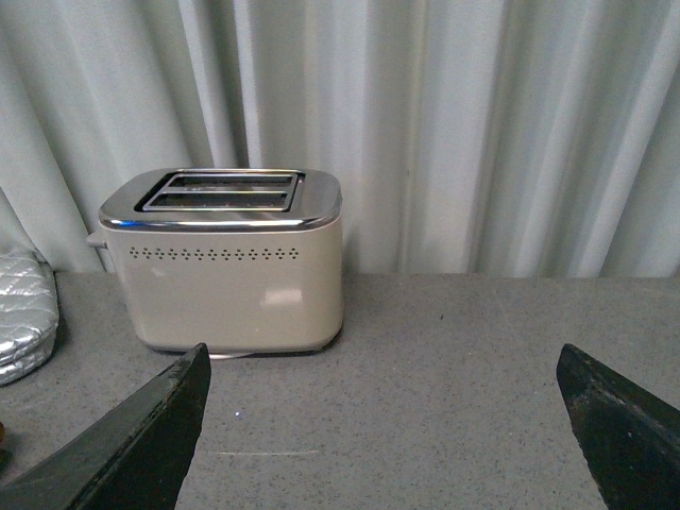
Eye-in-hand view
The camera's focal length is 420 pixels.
Question: The toaster width? Give it in mm.
Answer: 236 mm.

Question: Need depth of the toaster from the camera. Give it in mm.
Answer: 418 mm.

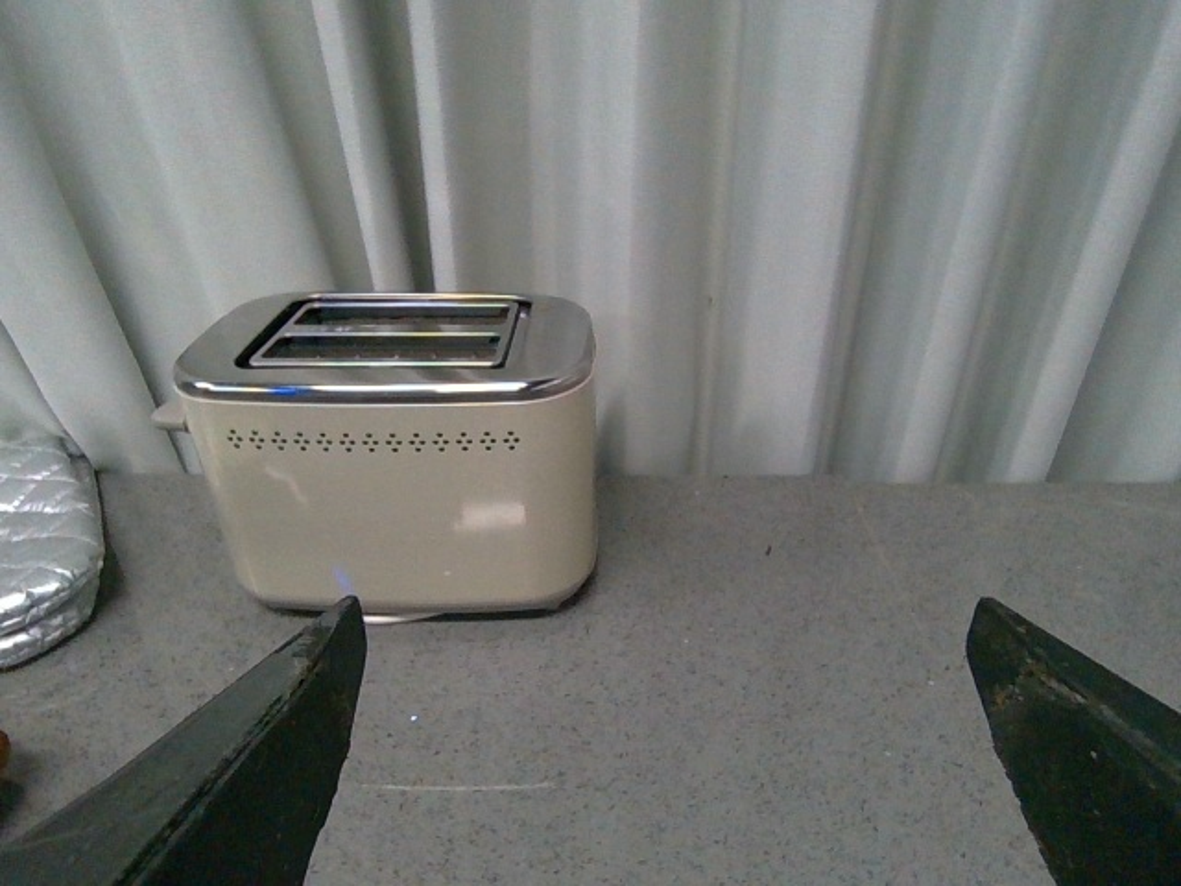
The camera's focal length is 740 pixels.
Question: Need depth of the toaster from the camera. Give it in mm.
Answer: 419 mm.

